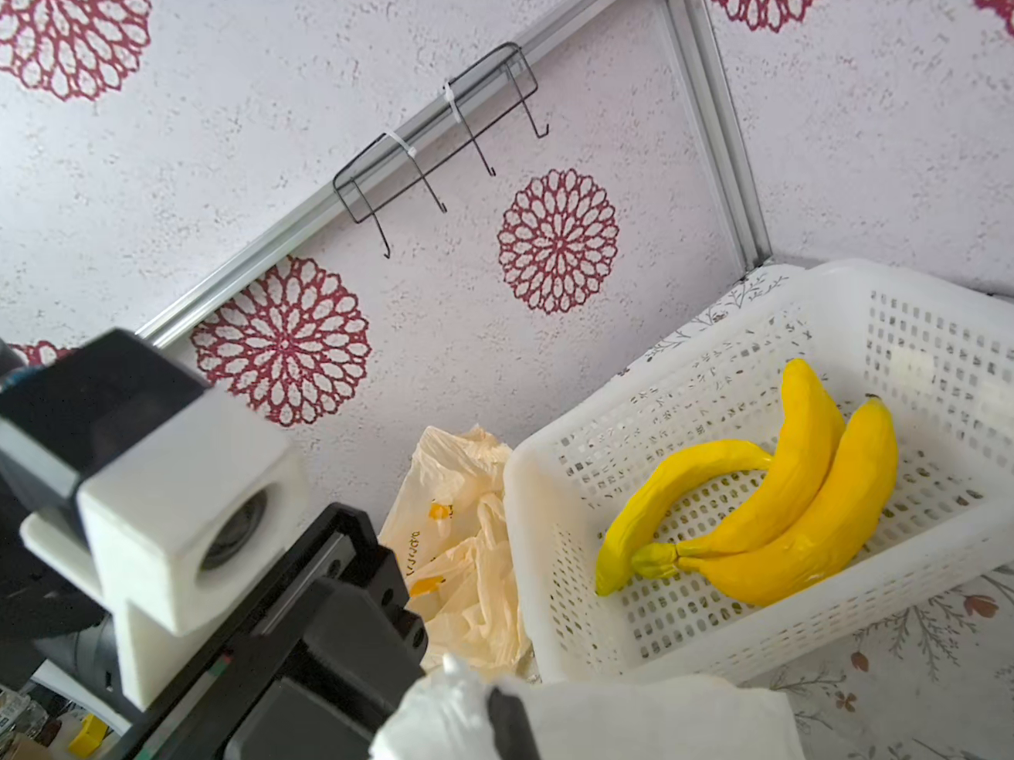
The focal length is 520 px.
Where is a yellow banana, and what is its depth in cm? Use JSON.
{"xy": [721, 456], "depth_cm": 46.7}
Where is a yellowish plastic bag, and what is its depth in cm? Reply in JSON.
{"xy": [443, 530], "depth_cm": 55.5}
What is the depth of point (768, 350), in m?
0.48
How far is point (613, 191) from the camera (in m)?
0.68
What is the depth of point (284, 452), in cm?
8.6
